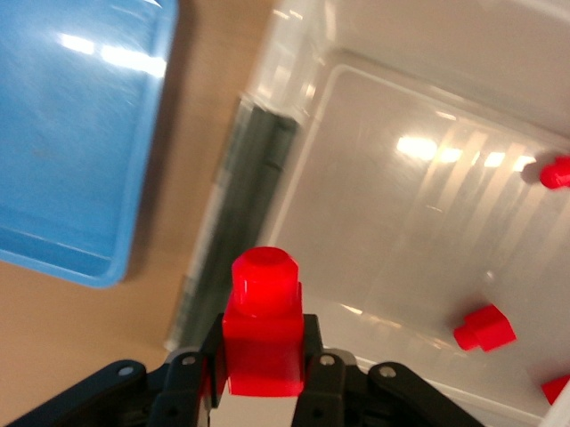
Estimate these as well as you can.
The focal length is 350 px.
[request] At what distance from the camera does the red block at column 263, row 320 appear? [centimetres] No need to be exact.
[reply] 13 centimetres
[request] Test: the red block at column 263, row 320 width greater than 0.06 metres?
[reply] No
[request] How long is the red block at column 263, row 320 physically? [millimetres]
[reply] 60 millimetres
